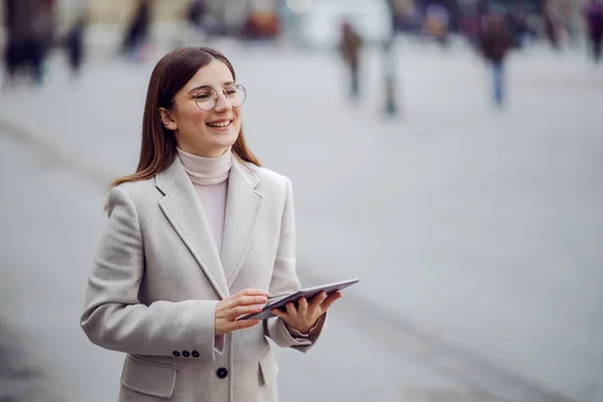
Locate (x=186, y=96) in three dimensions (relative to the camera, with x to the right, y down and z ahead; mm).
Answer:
(-270, -244, 2467)

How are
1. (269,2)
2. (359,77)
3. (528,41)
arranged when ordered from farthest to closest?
(269,2)
(528,41)
(359,77)

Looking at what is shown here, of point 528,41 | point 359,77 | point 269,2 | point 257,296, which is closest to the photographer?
point 257,296

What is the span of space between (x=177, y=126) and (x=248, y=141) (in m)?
13.6

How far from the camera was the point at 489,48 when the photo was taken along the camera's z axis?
1986 cm

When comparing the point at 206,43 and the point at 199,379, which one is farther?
the point at 206,43

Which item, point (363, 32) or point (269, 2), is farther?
point (269, 2)

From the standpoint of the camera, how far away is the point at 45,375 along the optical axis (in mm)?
5782

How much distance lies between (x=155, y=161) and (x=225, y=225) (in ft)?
0.78

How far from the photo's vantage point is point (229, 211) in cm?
251

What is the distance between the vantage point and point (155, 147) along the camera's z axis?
100 inches

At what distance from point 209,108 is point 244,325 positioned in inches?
20.2

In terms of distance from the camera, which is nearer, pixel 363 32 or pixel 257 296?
pixel 257 296

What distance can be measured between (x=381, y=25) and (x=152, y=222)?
41.1m

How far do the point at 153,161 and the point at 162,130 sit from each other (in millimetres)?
79

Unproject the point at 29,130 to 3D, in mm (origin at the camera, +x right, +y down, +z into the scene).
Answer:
(-4441, -1141, 17136)

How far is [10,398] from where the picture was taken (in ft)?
17.6

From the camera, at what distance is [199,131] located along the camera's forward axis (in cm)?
248

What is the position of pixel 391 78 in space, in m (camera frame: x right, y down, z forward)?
(1.63, -2.23, 19.10)

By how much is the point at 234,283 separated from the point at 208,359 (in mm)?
193

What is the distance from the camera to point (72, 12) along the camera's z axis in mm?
42708

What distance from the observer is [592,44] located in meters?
29.3

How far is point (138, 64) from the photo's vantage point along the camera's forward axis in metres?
36.4
